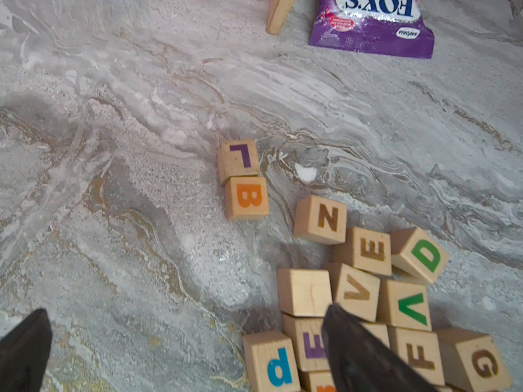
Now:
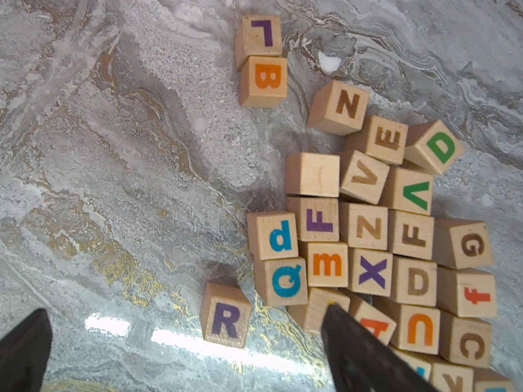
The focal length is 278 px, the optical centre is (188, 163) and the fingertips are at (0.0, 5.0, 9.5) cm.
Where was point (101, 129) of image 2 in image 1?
[91, 252]
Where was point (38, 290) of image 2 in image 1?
out of view
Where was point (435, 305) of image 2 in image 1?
out of view
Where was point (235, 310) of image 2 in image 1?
out of view
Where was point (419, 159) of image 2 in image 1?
[407, 267]
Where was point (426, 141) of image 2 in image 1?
[410, 250]
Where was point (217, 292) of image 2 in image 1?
out of view
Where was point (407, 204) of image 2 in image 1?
[406, 320]
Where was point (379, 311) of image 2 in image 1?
out of view
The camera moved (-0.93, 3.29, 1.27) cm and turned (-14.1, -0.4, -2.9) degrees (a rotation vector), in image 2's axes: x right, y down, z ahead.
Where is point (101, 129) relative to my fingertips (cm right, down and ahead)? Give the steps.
In image 1: (91, 252)
Lens distortion: small, but non-square pixels can throw off triangulation
Depth: about 23.0 cm
Right of the camera: about -7.2 cm
Down from the camera: about -2.6 cm
From the fingertips = (right, down, depth) - fingertips = (-7.2, -2.6, 23.0) - (0.0, 5.0, 9.5) = (-7.2, -7.6, 13.5) cm
Is that point where the fingertips would close? no
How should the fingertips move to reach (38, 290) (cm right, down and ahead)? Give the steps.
In image 1: out of view, so can't triangulate
Depth: about 21.7 cm
Right of the camera: about -11.7 cm
Down from the camera: about 9.3 cm
From the fingertips = (right, down, depth) - fingertips = (-11.7, 9.3, 21.7) - (0.0, 5.0, 9.5) = (-11.7, 4.3, 12.2) cm
Is that point where the fingertips would close? no
